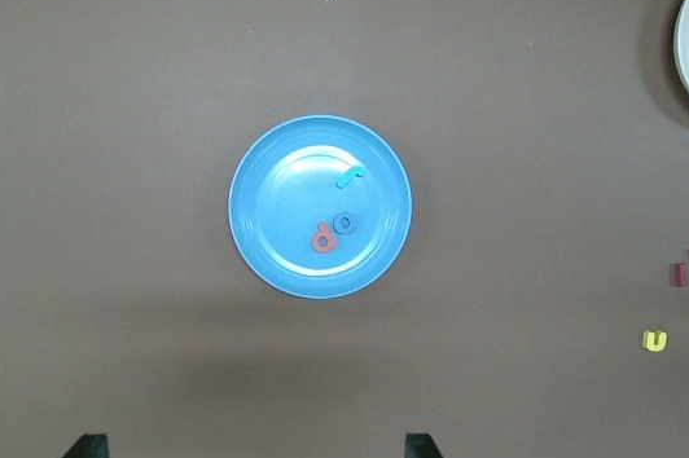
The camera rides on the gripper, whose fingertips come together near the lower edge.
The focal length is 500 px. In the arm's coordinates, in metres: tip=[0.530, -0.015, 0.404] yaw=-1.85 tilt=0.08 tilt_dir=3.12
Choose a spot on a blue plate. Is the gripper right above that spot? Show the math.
Blue plate: pixel (319, 194)
Where the gripper would land: (273, 251)
Error right in the image ≈ 0.052 m
Error up in the image ≈ 0.062 m
Image right, in the arm's axes = (cos(yaw), sin(yaw)) = (cos(-1.85), sin(-1.85)) = (-0.276, -0.961)
Image up, in the arm's axes = (-sin(yaw), cos(yaw)) = (0.961, -0.276)
Move = error right * image right + error up * image up = 0.052 * (-0.276, -0.961) + 0.062 * (0.961, -0.276) = (0.045, -0.067) m
Target = tip + move = (0.530, -0.015) + (0.045, -0.067) = (0.575, -0.082) m
Distance to move = sqrt(0.045^2 + (-0.067)^2) = 0.081 m
Lined up (within 0.02 m)? 0.081 >= 0.02, so no
